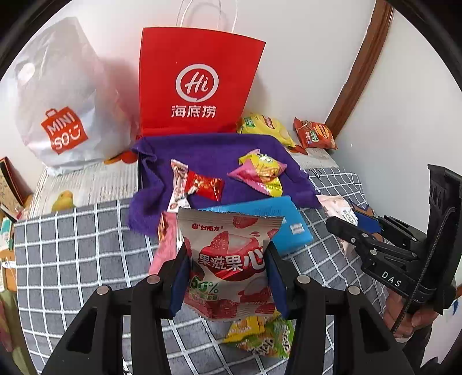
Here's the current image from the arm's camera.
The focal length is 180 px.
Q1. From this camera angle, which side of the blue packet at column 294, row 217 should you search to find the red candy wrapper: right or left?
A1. left

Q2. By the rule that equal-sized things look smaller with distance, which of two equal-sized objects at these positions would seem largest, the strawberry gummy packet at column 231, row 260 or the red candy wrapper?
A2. the strawberry gummy packet

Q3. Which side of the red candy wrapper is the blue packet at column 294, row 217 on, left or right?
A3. right

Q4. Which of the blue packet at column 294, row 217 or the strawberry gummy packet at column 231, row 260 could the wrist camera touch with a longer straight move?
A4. the blue packet

